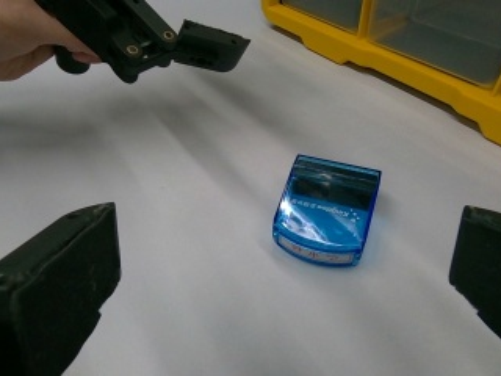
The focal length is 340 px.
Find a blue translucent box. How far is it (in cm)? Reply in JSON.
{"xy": [323, 216], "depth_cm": 17.5}
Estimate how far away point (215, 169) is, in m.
0.23
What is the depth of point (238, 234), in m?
0.20
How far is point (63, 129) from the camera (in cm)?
28.1
